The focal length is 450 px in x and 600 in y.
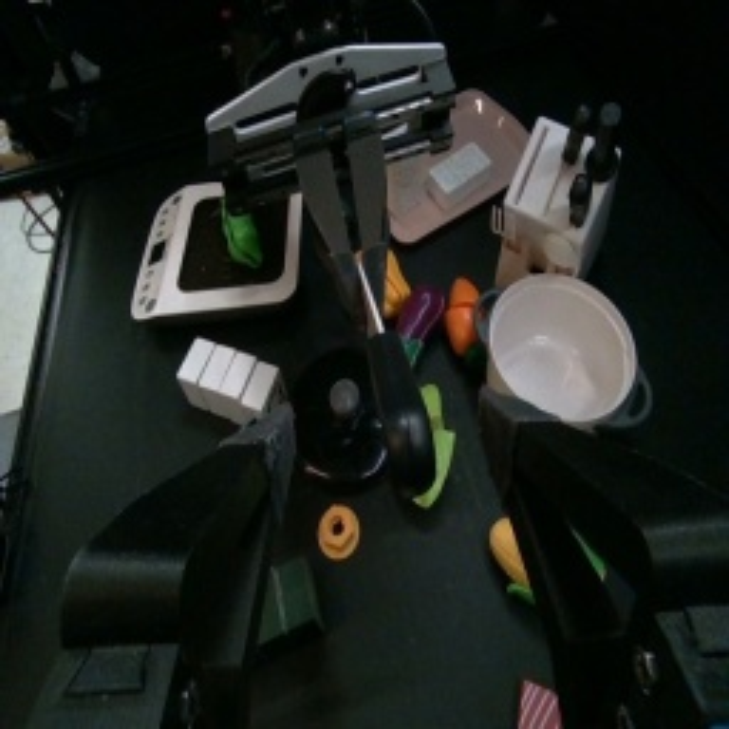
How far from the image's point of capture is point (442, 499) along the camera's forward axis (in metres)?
0.38

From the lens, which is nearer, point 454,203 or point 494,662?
point 494,662

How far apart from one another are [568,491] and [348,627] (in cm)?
28.3

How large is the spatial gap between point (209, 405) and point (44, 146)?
1.815ft

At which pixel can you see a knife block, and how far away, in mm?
(556, 177), 417 mm

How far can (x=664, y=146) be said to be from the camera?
588 mm

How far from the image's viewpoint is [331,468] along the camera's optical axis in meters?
0.39

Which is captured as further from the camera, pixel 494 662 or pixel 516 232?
pixel 516 232

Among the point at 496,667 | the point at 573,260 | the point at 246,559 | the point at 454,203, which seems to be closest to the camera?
the point at 246,559

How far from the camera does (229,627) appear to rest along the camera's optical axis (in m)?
0.10

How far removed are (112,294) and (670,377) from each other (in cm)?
61.3

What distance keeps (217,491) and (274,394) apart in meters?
0.33

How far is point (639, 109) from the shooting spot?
2.069 ft

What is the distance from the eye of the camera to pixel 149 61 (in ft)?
2.48

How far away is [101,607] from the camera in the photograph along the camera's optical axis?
0.07m

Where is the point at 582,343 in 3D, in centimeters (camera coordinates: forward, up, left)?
(41.6, 1.3, -20.1)

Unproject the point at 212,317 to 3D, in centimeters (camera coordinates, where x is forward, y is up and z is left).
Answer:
(48.2, 3.6, 16.7)

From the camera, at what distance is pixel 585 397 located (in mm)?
403
